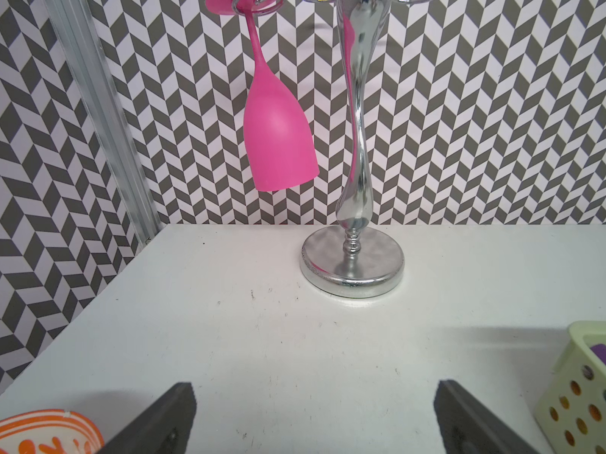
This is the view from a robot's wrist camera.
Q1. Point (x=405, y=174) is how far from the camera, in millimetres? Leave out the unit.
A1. 462

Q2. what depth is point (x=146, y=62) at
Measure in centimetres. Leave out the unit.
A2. 37.7

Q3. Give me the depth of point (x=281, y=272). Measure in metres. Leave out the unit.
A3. 0.379

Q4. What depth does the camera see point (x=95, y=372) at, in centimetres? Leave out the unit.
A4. 24.8

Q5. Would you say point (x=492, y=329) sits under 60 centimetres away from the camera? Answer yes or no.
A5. Yes

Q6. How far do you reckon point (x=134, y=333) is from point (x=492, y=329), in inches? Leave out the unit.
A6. 16.4

